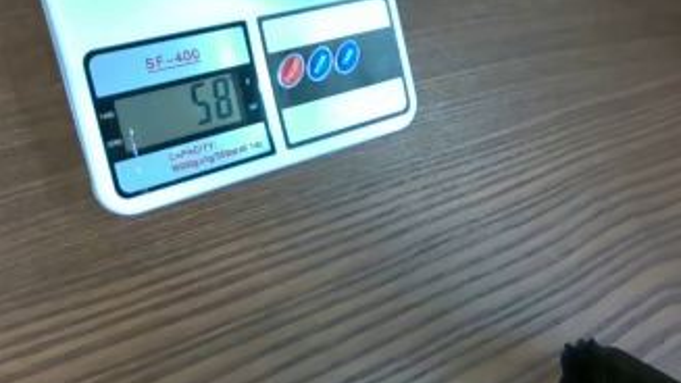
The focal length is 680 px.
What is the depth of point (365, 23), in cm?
29.9
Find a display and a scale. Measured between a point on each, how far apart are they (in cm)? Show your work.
Display: at (192, 109), depth ~ 26.1 cm
Scale: at (234, 53), depth ~ 26.9 cm
Difference across the image ~ 2.8 cm
Depth difference = 26.9 - 26.1 = 0.8 cm
Straight-line distance = sqrt(difference across the image**2 + depth difference**2) = sqrt(2.8**2 + 0.8**2) = 2.9 cm
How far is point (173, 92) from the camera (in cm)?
25.8
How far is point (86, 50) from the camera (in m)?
0.243
